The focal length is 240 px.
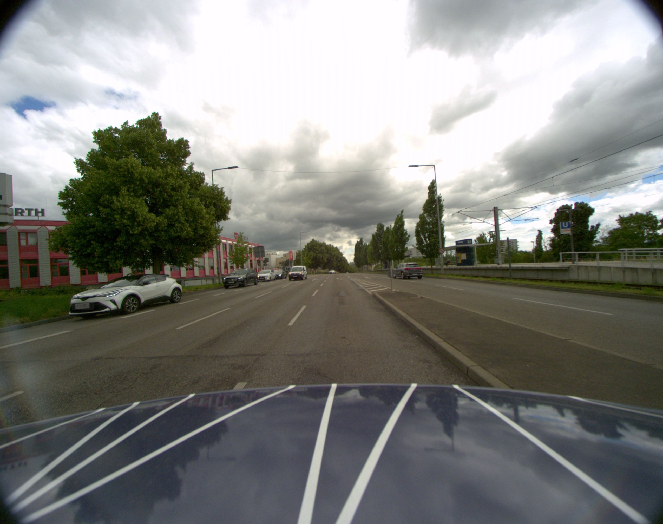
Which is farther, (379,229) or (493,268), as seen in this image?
(379,229)

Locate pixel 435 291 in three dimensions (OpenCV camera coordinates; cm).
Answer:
(580, 163, 1305)

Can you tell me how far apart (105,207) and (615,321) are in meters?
22.6

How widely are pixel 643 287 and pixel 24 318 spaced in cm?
2688

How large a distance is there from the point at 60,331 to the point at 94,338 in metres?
2.66

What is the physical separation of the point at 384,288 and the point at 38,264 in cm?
3585

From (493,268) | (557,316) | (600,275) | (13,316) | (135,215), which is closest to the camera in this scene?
(557,316)

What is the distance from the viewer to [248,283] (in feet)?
69.8

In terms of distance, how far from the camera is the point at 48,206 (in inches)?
1077

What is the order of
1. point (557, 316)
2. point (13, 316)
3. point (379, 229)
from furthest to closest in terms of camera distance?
point (379, 229), point (13, 316), point (557, 316)

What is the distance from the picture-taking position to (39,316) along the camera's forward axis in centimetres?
881

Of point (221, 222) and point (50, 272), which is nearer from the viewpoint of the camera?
point (221, 222)

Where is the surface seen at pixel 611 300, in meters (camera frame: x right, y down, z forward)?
(10.27, 1.42, 8.48)

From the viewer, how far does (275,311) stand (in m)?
8.85

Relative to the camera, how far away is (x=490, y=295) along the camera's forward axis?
10636 mm

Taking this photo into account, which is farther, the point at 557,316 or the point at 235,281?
the point at 235,281

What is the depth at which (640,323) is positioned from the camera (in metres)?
5.58

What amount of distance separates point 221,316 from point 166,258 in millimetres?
13635

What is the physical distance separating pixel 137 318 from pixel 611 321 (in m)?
14.5

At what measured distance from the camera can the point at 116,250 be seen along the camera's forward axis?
1340 centimetres

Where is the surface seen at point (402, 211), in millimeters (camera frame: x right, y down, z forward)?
(11179, -7905, 36930)

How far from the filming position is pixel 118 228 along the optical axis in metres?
12.2

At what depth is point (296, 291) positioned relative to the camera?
15.8 m
